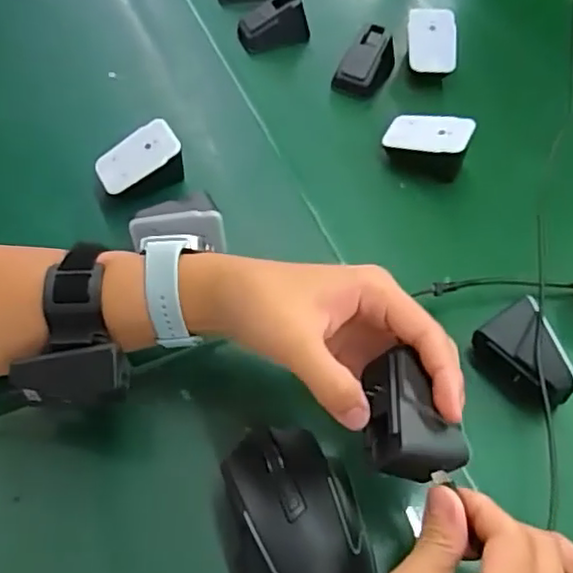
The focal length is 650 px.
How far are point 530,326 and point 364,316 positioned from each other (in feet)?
0.463

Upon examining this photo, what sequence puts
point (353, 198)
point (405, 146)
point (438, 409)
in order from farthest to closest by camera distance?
point (353, 198) > point (405, 146) > point (438, 409)

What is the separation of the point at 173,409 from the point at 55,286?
0.115 m

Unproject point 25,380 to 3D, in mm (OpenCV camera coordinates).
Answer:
(-154, 56, 370)

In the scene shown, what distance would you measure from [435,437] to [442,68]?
408mm

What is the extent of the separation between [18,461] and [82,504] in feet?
0.168

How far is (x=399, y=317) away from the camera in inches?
13.54

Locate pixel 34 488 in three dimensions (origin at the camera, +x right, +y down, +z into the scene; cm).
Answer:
(-16.4, 13.1, 40.6)

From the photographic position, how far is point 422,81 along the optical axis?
2.044 ft

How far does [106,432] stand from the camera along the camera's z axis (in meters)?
0.423

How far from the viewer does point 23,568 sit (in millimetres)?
384

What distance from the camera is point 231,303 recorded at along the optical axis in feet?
1.186

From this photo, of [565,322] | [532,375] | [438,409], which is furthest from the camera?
[565,322]

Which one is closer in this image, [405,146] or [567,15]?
[405,146]

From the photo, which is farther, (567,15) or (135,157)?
(567,15)

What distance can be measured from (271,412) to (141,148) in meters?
0.240

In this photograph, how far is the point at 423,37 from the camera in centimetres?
62.3

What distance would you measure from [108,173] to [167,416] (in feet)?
0.675

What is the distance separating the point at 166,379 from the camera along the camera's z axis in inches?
17.04

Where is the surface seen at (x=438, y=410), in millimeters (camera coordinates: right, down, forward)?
(74, 62, 326)

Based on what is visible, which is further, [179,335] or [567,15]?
[567,15]

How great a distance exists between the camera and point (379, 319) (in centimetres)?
35.0

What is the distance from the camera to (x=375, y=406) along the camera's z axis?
34.3 cm
